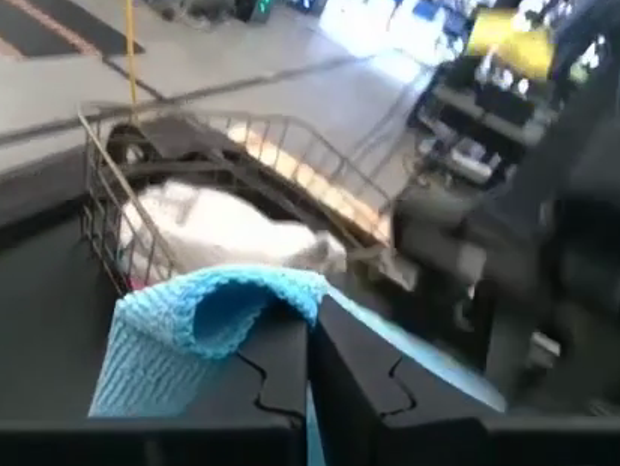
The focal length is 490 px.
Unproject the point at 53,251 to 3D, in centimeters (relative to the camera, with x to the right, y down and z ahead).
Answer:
(-23.2, 1.7, 41.7)

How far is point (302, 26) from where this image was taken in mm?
5149

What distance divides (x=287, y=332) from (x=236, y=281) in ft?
0.054

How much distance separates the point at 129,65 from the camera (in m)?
2.516

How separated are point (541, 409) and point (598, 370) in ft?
0.086

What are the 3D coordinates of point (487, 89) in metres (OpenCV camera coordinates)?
(0.344, -0.281, 0.990)

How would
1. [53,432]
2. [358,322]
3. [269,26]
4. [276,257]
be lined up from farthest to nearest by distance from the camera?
[269,26], [276,257], [358,322], [53,432]

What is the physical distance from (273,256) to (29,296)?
0.201 metres

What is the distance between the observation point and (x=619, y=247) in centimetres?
20.2

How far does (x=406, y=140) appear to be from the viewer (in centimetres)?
358.6

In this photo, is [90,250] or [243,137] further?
[243,137]

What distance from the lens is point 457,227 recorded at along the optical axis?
0.782ft

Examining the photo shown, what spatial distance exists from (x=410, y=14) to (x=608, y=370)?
5101 millimetres

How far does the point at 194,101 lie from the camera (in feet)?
9.040

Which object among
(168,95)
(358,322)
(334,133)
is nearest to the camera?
(358,322)

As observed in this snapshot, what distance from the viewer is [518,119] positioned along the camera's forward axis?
3.071 feet

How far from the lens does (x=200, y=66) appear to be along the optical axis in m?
3.183

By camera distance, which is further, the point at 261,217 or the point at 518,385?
the point at 261,217

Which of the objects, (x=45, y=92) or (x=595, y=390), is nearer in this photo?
(x=595, y=390)

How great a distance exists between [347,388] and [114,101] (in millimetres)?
2565

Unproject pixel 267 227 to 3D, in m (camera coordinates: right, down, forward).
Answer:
(-0.039, -0.005, 0.435)

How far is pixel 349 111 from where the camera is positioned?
12.139ft

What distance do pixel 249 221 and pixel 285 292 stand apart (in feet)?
1.158
